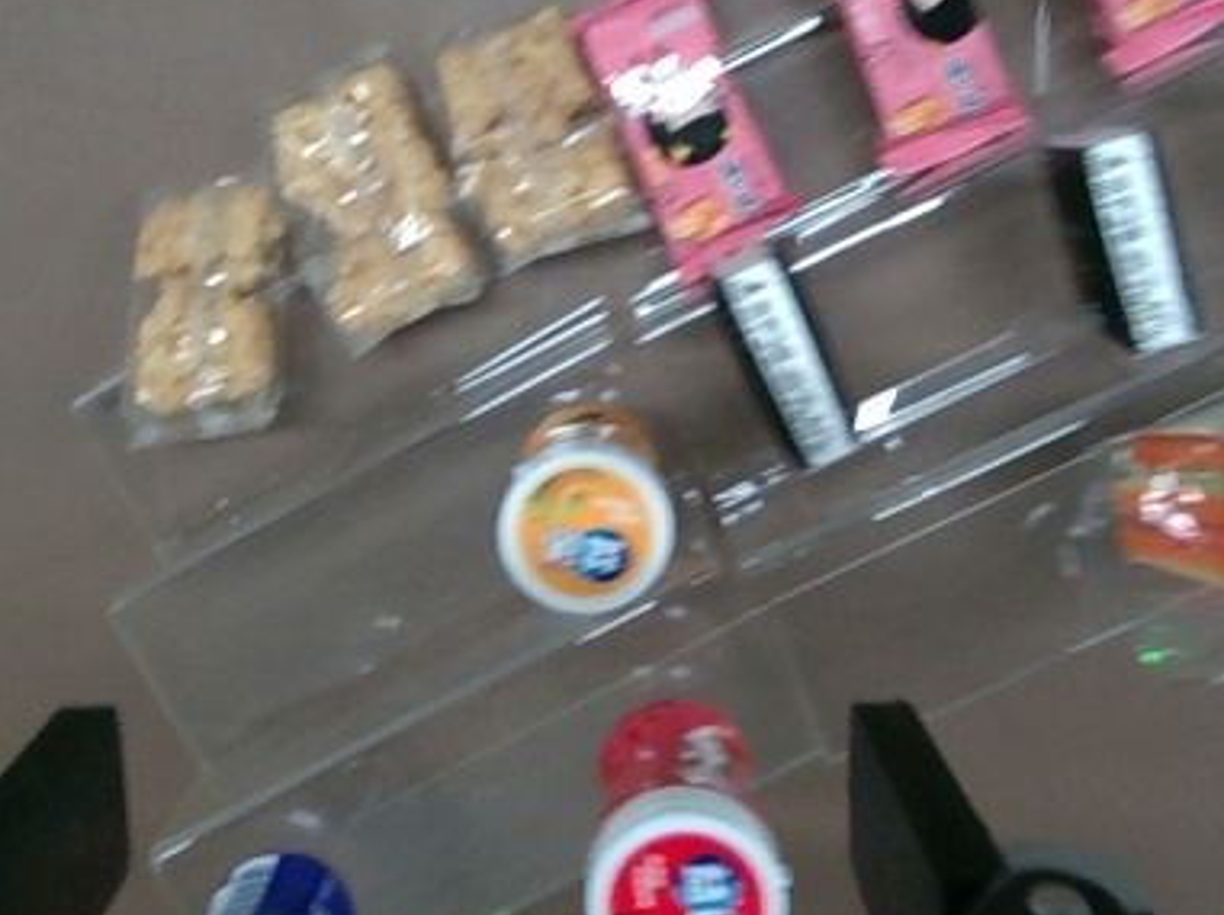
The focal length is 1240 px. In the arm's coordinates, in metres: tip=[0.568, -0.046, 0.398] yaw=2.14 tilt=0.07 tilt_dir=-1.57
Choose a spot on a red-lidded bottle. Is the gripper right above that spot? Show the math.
Red-lidded bottle: at (685, 890)
Spot straight below the gripper: (613, 326)
Error right in the image: about 0.025 m
Error up in the image: about -0.131 m
Image right, in the arm's axes = (cos(yaw), sin(yaw)) = (cos(2.14), sin(2.14)) = (-0.539, 0.842)
Image up, in the arm's axes = (-sin(yaw), cos(yaw)) = (-0.842, -0.539)
Move = error right * image right + error up * image up = 0.025 * (-0.539, 0.842) + (-0.131) * (-0.842, -0.539) = (0.097, 0.092) m
New position = tip + move = (0.568, -0.046) + (0.097, 0.092) = (0.665, 0.046) m
Distance to move = sqrt(0.097^2 + 0.092^2) = 0.134 m
Lined up (within 0.02 m)? 0.134 >= 0.02, so no
